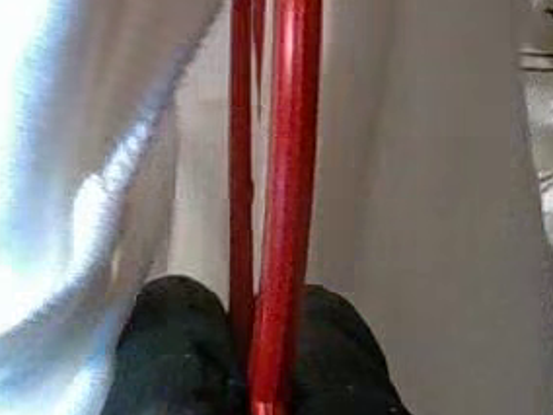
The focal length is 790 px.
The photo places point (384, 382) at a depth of 3 inches.
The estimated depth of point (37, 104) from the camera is 3 inches.
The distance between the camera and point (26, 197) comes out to 3 inches.
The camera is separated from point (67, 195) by 3 inches.
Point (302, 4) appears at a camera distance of 3 inches.
